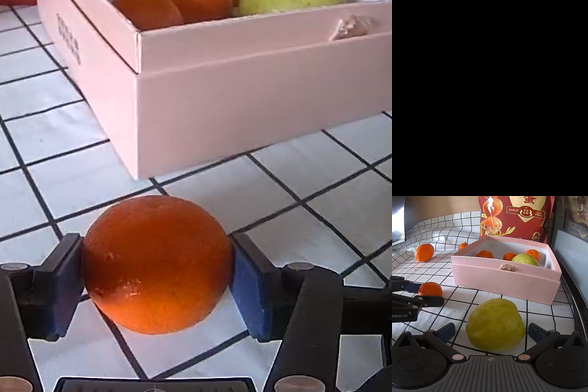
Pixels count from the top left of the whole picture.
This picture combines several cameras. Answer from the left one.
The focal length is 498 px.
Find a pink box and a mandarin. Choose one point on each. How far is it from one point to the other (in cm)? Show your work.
Pink box: at (258, 78), depth ≈ 21.0 cm
Mandarin: at (157, 263), depth ≈ 12.3 cm
Gap in the image plane ≈ 7.1 cm
Depth gap = 21.0 − 12.3 = 8.7 cm
Total distance = √(gap in the image plane² + depth gap²) = √(7.1² + 8.7²) = 11.2 cm
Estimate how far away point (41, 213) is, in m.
0.20
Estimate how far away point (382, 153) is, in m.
0.23
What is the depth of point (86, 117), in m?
0.26
